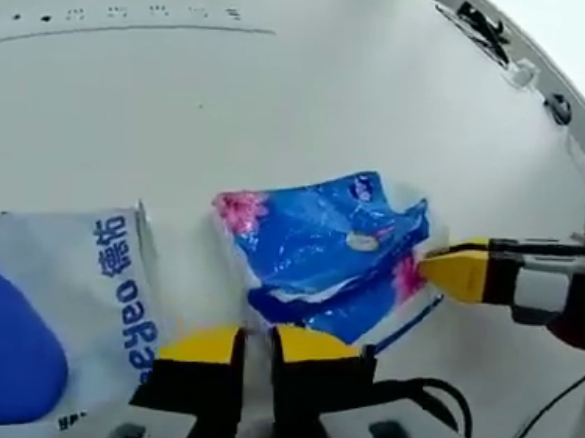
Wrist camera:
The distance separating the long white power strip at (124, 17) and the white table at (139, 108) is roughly five inches.
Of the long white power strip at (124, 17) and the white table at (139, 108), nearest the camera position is the white table.
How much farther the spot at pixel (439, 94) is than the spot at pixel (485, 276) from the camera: ten inches.
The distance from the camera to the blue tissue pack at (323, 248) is seven inches.
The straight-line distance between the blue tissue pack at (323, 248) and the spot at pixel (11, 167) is seven inches.
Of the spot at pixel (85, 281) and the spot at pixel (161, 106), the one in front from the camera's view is the spot at pixel (85, 281).
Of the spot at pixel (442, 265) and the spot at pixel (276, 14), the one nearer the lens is the spot at pixel (442, 265).
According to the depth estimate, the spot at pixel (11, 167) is five inches from the camera.
